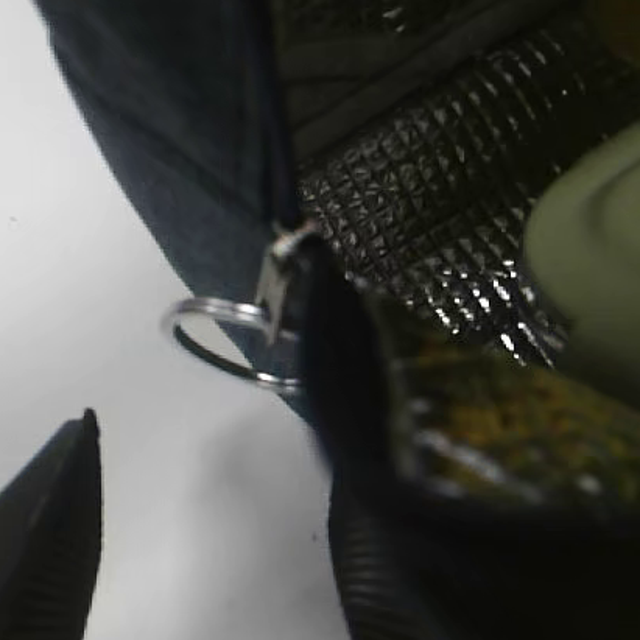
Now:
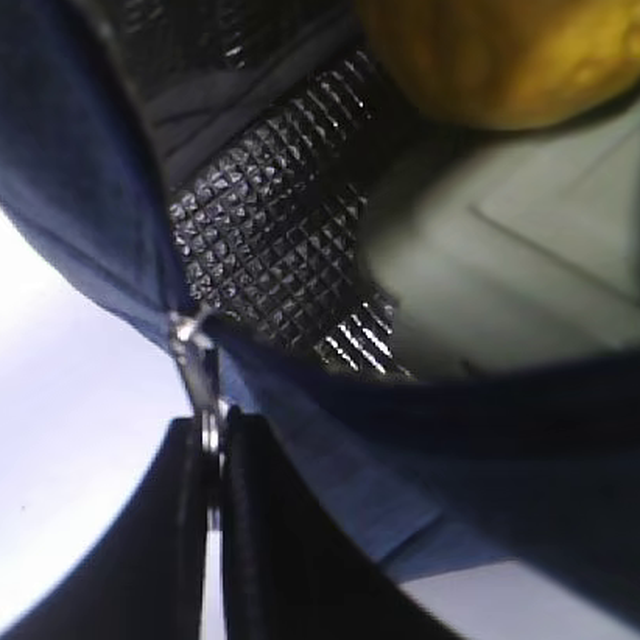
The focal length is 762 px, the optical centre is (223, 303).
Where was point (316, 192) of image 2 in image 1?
[474, 187]
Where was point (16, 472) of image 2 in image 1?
hidden
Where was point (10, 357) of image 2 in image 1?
[96, 353]
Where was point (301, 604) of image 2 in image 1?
on the gripper
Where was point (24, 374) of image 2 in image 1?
[110, 374]
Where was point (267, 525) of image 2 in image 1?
on the gripper
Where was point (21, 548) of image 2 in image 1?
hidden
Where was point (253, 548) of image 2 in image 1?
on the gripper
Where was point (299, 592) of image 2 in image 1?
on the gripper
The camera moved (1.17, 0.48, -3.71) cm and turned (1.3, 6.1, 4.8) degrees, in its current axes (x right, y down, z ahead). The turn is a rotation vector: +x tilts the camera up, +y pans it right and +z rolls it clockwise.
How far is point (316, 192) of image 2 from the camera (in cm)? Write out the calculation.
Same point in image 1: (474, 187)
Lens distortion: small
With the camera's turn undone = (474, 187) rotated by (-1.3, -6.1, -4.8) degrees = (377, 191)
Parallax in x = 377 - 316 = 61 px
Pixels from centre = 377 - 223 = 154 px
Depth = (focal length * move right - pixels from centre * move ahead) / parallax = (762 * 1.17 - 154 * (-3.71)) / 61 = (891.54 - (-571.34)) / 61 = 1462.88 / 61 = 24.0 cm
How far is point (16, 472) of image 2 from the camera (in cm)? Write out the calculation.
Same point in image 1: hidden, so can't triangulate
Depth by eye ~ 22.2 cm
